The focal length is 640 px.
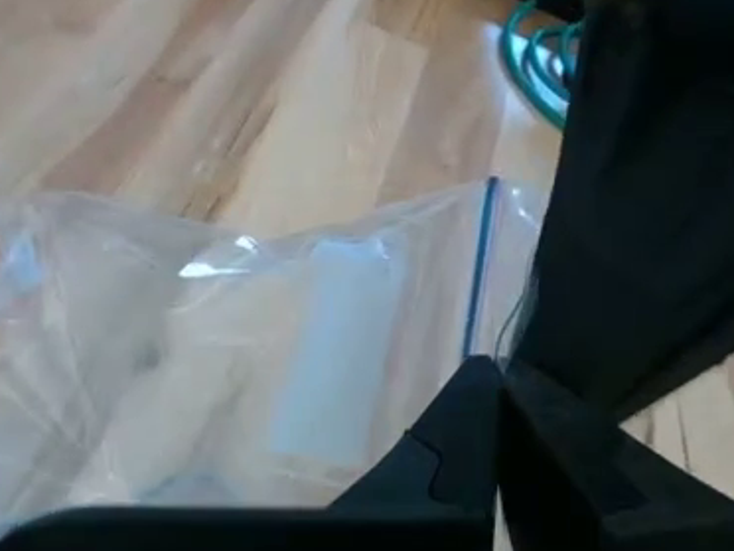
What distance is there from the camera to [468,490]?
0.061m

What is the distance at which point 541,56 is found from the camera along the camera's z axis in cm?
35.2

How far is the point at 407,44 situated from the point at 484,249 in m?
0.127

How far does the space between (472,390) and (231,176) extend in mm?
183

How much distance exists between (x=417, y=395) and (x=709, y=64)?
15.5 cm

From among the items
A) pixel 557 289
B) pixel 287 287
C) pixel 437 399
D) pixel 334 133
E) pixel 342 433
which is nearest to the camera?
pixel 437 399

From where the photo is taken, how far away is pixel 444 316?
0.242 metres

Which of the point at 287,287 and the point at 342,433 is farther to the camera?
the point at 287,287

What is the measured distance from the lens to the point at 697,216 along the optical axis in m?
0.088

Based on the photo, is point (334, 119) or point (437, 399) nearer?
point (437, 399)

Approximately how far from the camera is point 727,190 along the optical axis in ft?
0.280

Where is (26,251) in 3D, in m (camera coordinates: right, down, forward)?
(-0.108, -0.008, 0.211)

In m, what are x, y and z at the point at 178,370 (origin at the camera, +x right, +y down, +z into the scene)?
(-0.058, 0.029, 0.204)

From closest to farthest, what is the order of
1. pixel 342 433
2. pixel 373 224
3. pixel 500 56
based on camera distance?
pixel 342 433 → pixel 373 224 → pixel 500 56

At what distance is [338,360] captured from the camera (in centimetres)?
22.0

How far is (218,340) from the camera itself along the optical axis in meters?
0.212

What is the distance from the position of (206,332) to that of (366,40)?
0.178 meters

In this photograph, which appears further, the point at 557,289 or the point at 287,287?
the point at 287,287

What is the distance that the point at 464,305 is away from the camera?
0.247 m

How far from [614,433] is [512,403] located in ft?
0.047

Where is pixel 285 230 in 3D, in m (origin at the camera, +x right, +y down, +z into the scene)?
(-0.030, -0.017, 0.243)

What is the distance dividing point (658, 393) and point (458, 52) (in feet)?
0.879

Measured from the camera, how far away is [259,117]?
270 mm
